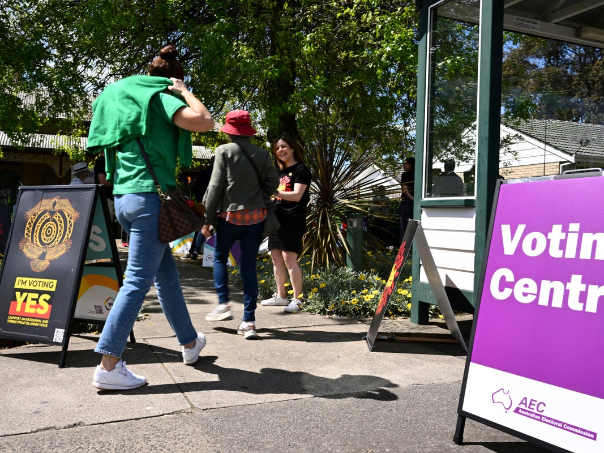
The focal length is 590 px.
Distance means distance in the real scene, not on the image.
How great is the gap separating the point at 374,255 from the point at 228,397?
18.1 ft

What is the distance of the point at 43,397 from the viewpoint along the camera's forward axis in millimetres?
3201

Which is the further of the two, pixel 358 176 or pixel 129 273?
pixel 358 176

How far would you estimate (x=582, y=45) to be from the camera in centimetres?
707

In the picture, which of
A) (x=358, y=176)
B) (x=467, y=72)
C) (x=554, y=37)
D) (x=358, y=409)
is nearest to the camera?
(x=358, y=409)

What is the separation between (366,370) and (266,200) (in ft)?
5.41

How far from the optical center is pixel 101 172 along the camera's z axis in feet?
28.3

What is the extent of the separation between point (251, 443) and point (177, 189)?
1505mm

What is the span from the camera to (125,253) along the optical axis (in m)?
12.1

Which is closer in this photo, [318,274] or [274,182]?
[274,182]

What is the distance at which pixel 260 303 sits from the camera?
638 centimetres

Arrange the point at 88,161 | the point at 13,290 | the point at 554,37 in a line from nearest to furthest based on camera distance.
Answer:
the point at 13,290 → the point at 554,37 → the point at 88,161

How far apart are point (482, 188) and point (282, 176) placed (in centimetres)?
201

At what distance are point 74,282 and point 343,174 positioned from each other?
4.90 m

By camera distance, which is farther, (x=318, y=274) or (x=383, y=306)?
(x=318, y=274)

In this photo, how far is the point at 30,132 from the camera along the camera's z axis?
10.3m

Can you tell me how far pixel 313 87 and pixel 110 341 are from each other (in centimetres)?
625

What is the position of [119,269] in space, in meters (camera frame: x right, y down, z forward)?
(-1.29, 0.30, 4.20)

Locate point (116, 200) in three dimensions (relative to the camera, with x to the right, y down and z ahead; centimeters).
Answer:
(-106, -15, 340)

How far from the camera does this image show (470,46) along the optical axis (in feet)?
16.6

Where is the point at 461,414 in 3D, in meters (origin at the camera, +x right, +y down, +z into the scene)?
(0.73, 0.86, 2.70)

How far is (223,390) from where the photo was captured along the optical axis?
3386 millimetres

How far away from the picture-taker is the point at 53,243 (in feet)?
13.3
